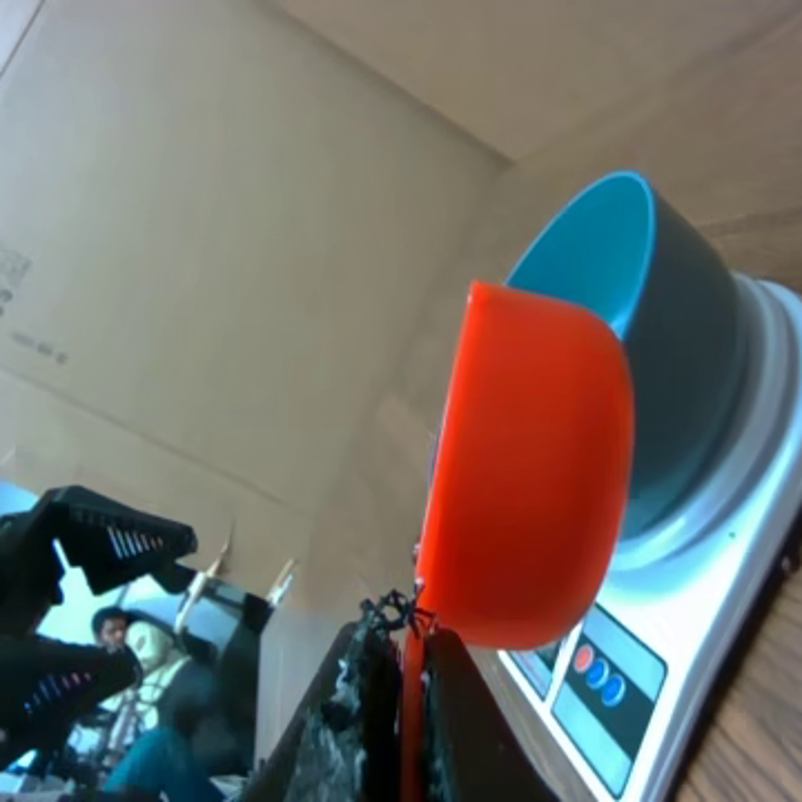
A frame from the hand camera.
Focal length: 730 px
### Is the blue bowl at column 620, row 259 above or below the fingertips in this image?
Above

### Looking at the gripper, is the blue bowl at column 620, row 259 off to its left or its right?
Right

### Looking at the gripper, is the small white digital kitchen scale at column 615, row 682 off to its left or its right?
Right

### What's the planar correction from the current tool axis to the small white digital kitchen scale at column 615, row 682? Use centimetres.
7.8cm to the right and 15.3cm down

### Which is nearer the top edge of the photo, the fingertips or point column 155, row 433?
Point column 155, row 433

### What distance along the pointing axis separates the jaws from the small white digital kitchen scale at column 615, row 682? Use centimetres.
14.4cm

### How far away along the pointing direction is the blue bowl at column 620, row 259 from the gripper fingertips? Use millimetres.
273mm

